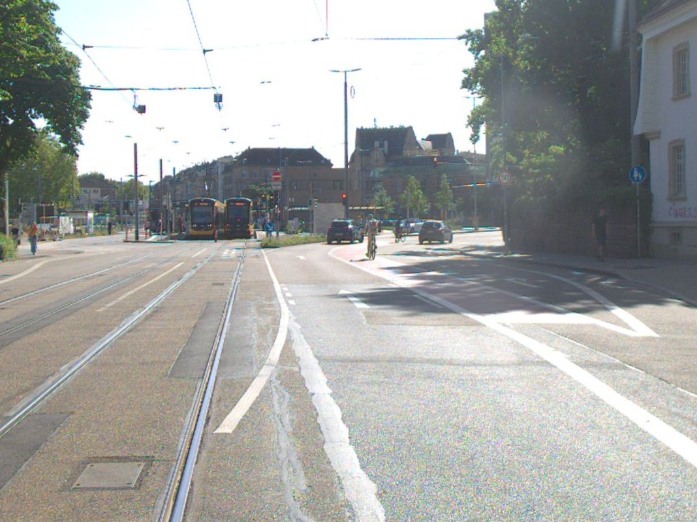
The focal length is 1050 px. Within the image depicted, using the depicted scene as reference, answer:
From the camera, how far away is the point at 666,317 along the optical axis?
17375 mm

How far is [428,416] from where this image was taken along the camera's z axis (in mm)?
8282

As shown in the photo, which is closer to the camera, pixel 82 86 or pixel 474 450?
pixel 474 450

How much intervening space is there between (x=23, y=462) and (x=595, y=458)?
3.73 metres

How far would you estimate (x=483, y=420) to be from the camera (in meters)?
8.34

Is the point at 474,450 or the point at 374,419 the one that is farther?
the point at 374,419

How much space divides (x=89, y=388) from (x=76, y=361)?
2.08 meters

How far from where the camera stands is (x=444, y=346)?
13.2 meters

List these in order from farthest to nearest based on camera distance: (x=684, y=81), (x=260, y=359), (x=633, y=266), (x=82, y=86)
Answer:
(x=82, y=86)
(x=684, y=81)
(x=633, y=266)
(x=260, y=359)

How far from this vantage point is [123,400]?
9.01m

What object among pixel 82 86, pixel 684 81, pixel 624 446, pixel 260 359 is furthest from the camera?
pixel 82 86

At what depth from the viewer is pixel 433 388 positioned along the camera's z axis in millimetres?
9804

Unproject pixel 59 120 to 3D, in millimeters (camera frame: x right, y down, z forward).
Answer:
(-13334, -6165, 48428)

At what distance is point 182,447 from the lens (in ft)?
23.6

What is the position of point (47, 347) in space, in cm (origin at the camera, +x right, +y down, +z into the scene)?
(-372, 102, 1311)

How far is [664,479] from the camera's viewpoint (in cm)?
661

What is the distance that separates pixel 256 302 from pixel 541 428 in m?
12.0

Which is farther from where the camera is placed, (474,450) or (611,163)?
(611,163)

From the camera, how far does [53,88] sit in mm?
45617

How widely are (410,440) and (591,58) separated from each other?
45.4 meters

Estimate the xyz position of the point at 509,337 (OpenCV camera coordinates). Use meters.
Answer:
(2.17, 0.98, 14.25)

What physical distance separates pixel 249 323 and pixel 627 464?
950 centimetres

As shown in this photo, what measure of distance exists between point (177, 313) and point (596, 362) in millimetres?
8219
